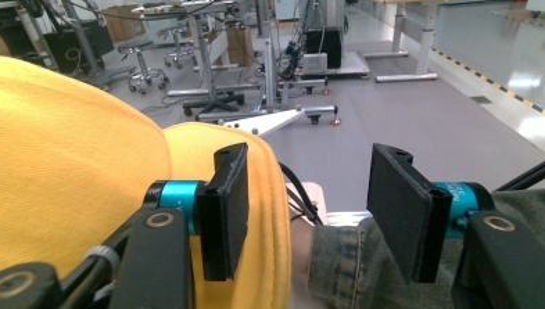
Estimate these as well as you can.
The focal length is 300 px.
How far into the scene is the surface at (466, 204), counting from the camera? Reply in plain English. Seen from the camera, the surface at (466, 204) lies at a depth of 0.07 m.
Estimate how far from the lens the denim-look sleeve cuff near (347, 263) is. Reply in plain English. Seen from the camera, the denim-look sleeve cuff near (347, 263) lies at a depth of 0.27 m.
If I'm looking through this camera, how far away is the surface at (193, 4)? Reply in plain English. In camera coordinates, the surface at (193, 4) has a depth of 1.58 m.
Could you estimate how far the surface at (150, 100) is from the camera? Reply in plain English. Judging by eye, the surface at (150, 100) is 2.78 m from the camera.
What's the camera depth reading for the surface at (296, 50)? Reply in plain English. The z-distance from the camera to the surface at (296, 50) is 2.85 m.
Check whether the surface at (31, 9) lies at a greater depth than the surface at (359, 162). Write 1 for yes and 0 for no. 1
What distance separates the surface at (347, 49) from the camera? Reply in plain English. The surface at (347, 49) is at a depth of 3.48 m.
